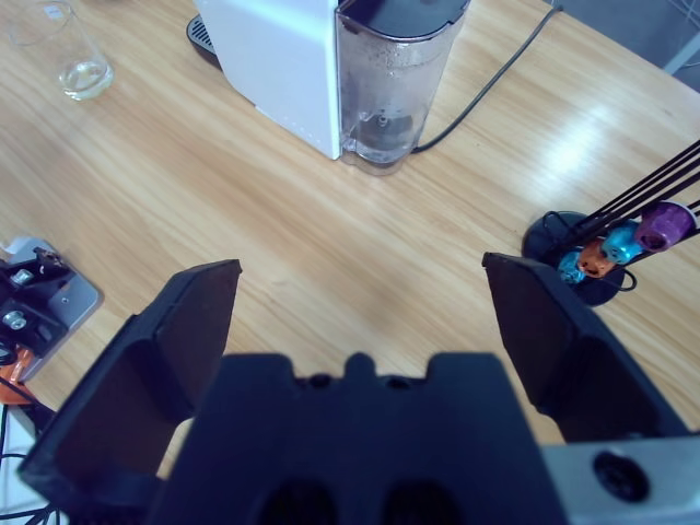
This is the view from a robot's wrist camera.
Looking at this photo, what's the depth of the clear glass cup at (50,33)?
around 13.6 in
